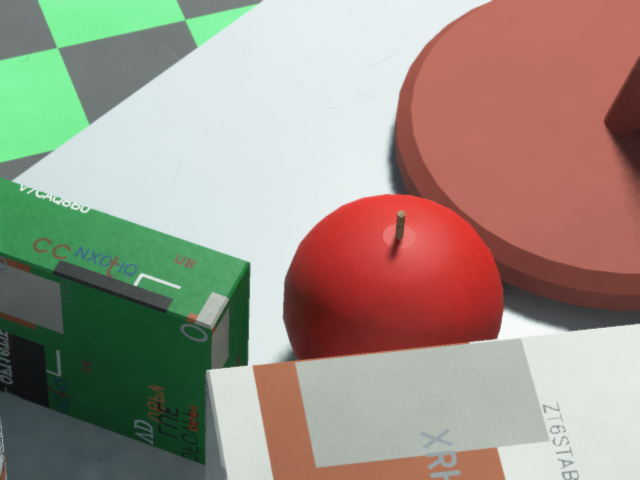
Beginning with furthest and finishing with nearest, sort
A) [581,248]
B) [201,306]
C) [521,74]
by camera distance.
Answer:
[521,74]
[581,248]
[201,306]

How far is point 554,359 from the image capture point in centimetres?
55.3

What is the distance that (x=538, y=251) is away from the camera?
29.84 inches

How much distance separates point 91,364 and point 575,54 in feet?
0.732

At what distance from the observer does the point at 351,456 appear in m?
0.532

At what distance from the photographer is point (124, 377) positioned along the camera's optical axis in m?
0.701

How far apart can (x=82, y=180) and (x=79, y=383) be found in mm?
105

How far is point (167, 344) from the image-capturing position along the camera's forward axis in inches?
26.77

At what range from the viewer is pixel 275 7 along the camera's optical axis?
856 mm

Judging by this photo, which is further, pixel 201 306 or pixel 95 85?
pixel 95 85

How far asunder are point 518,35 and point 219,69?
0.108 metres

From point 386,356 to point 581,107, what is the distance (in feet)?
0.892

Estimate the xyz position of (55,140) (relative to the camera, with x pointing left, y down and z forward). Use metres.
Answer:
(0.092, -0.035, 0.808)

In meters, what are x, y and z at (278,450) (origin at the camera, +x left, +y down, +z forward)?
(0.010, 0.048, 0.532)

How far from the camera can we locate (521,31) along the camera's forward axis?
2.712 feet

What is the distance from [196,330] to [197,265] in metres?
0.022

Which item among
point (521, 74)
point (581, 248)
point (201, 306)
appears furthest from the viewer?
point (521, 74)

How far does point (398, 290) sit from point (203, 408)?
2.70 inches

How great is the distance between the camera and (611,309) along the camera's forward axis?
0.759 metres

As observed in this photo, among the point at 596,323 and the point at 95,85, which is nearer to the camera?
the point at 596,323

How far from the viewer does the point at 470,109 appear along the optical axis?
31.49 inches

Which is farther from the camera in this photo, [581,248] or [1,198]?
[581,248]

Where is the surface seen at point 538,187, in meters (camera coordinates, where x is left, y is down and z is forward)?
(-0.073, -0.018, 0.777)
